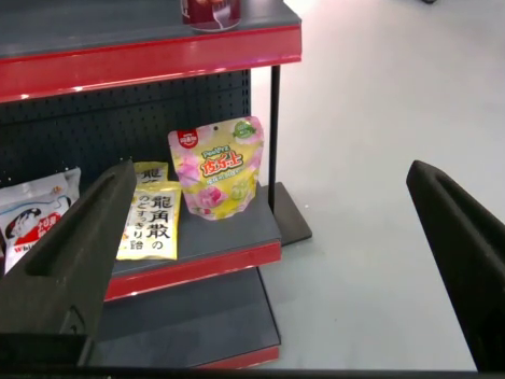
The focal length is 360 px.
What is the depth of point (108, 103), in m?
0.72
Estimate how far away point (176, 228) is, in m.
0.70
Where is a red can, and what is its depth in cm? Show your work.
Location: (211, 8)
Endpoints: (182, 11), (240, 11)
Size in pixels = 240 - 182 = 58 px
True size ~ 6.1 cm
Depth = focal length * true size / size in pixels = 360 * 6.1 / 58 = 37.9 cm
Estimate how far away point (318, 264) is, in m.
1.27
